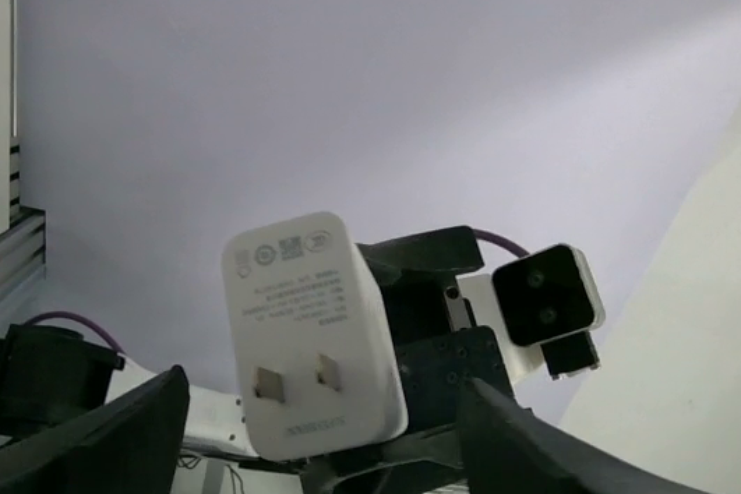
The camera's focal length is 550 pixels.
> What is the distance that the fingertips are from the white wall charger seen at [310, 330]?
31 millimeters.
